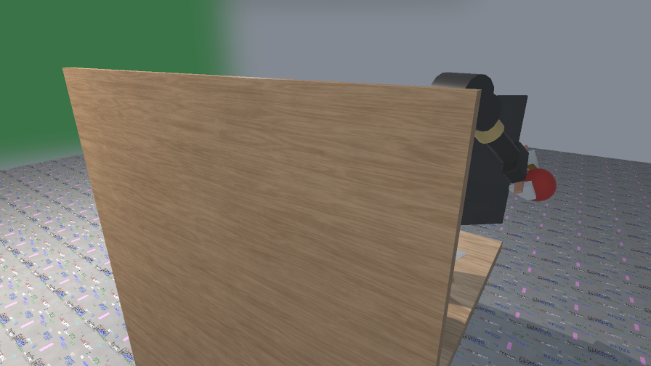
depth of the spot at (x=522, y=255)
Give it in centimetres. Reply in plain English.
The scene depth at the spot at (x=522, y=255) is 219.3 cm.
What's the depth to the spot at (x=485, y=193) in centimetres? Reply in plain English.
The z-distance from the camera to the spot at (x=485, y=193) is 89.5 cm.
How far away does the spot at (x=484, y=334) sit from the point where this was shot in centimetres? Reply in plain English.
The distance from the camera to the spot at (x=484, y=334) comes out to 157.6 cm.
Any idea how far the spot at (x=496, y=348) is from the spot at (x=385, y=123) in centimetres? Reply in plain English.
The distance separating the spot at (x=496, y=348) and the spot at (x=385, y=123) is roughly 149.3 cm.
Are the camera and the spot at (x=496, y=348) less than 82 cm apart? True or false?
false
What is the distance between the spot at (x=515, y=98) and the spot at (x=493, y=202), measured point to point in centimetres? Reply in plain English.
Going straight from the spot at (x=515, y=98) to the spot at (x=493, y=202) covers 26.5 cm.
